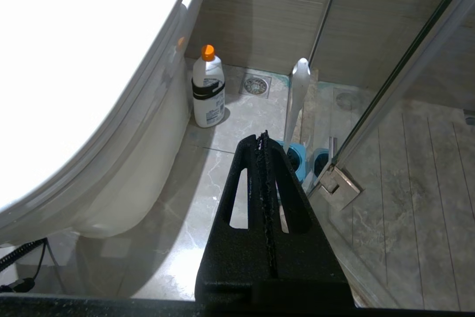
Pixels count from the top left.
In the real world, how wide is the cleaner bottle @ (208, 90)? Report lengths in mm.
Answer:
About 84 mm.
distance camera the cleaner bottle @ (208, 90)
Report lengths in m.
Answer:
Somewhere near 0.713 m.
